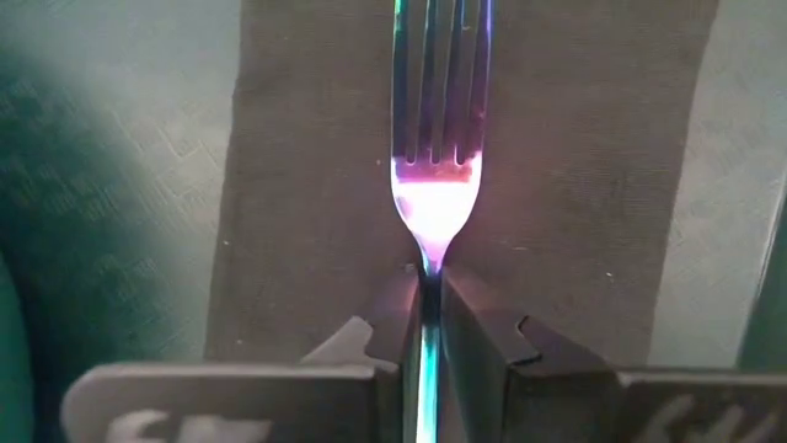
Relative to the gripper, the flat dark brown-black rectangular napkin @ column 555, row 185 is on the right.
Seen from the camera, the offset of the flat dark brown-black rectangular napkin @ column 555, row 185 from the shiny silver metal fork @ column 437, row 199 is 3.0cm to the right, 0.4cm up and 0.0cm forward.
